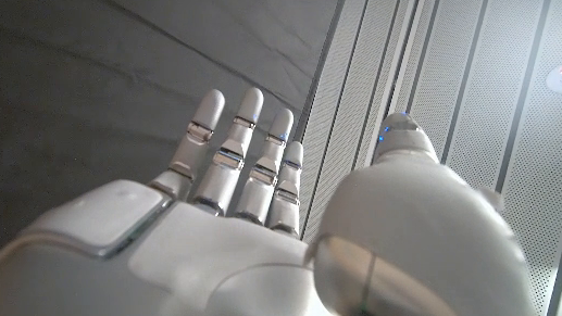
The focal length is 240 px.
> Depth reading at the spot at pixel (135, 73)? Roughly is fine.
39 centimeters.
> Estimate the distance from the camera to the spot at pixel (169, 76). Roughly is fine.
43 centimeters.
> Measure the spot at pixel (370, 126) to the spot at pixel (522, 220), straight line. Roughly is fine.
71 centimeters.
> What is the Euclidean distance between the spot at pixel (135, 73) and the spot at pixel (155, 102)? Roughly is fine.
5 centimeters.
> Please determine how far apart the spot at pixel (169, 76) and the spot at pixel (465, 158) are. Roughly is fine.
127 centimeters.
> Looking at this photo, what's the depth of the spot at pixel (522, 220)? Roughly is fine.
100 centimeters.
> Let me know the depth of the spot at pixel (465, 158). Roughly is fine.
114 centimeters.
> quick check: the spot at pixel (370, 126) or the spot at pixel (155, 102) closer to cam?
The spot at pixel (155, 102).
